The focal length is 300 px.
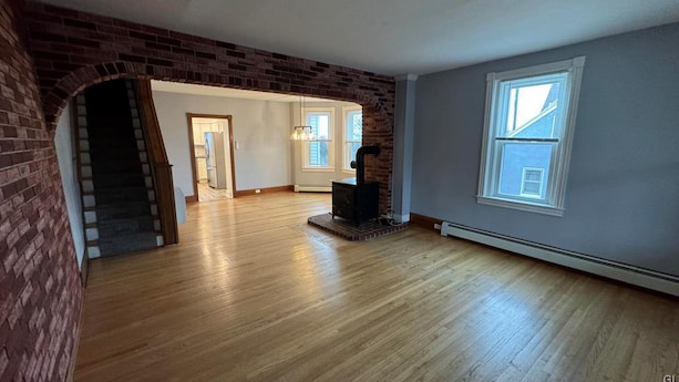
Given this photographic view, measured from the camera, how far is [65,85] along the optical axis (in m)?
2.30

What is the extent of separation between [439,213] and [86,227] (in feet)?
15.5

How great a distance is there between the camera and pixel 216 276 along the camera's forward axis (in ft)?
10.2

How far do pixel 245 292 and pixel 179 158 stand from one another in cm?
490

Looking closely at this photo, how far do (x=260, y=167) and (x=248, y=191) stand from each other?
2.23 feet

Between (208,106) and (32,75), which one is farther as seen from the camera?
(208,106)

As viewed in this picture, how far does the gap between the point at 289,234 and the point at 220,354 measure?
100 inches

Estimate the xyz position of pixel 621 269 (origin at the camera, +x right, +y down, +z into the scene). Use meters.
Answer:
(2.75, 0.77, 2.87)

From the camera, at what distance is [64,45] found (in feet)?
7.50

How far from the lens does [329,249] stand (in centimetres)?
385

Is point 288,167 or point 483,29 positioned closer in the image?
point 483,29

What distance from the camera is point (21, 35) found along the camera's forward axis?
1.98 metres

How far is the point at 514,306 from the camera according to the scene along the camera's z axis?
2.55 metres

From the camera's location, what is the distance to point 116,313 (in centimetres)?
243

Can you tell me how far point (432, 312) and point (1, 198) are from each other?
2674 mm

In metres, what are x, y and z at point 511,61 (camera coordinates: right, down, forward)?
(2.04, -1.54, 3.51)

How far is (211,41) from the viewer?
116 inches

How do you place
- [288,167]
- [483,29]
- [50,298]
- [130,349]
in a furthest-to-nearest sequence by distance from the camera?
1. [288,167]
2. [483,29]
3. [130,349]
4. [50,298]

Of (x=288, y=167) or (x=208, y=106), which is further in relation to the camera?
(x=288, y=167)

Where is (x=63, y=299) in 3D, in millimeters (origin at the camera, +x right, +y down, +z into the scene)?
(-1760, 693, 1911)

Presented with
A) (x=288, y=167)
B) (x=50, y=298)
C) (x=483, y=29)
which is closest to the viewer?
(x=50, y=298)

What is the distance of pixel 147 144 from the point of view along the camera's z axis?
4167mm

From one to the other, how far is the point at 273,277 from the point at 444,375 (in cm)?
187
